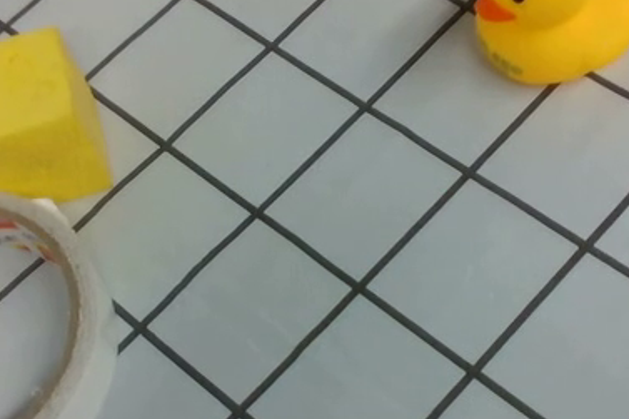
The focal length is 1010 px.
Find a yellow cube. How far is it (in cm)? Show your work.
Location: (27, 134)
Opposite edges: (5, 41), (42, 195)
Span in the image = √((42 - 5)² + (195 - 41)²) = 158 px
Real span ≈ 4.4 cm
Depth = focal length · real span / span in the image = 1010 · 4.4 / 158 = 28.1 cm
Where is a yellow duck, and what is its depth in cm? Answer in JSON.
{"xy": [561, 4], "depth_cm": 27.0}
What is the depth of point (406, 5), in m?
0.32
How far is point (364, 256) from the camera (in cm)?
27.8
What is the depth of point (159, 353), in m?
0.27
